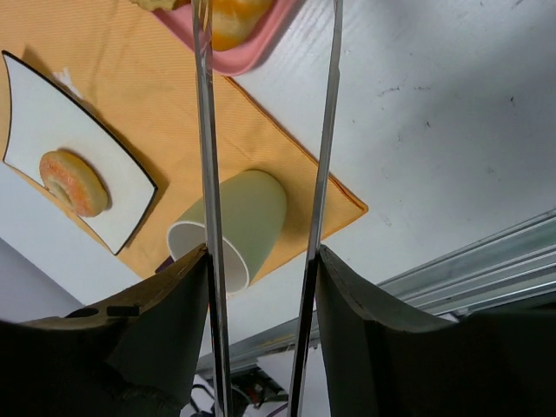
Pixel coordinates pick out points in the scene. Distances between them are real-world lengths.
<question>What's the length of the vector from the spot at (434, 118) to the spot at (148, 31)? Tell me briefly.</question>
<answer>About 0.25 metres apart.</answer>
<question>Estimate the depth separation of the spot at (249, 362) relative to the spot at (471, 175). Tell me briefly.</question>
<answer>The spot at (249, 362) is farther by 0.36 metres.</answer>
<question>Which is closer: the spot at (363, 163), the spot at (231, 334)? Tell me briefly.</question>
<answer>Closer: the spot at (363, 163)</answer>
<question>Depth of the spot at (364, 224) from the viewer? Tell me briefly.</question>
<answer>Its depth is about 0.32 metres.</answer>
<question>What depth would a depth sensor at the camera report for the spot at (148, 31)? Tell me briefly.</question>
<answer>Around 0.29 metres.</answer>
<question>What distance is the spot at (434, 118) from the camera at? Tell me briefly.</question>
<answer>It's 0.24 metres away.</answer>
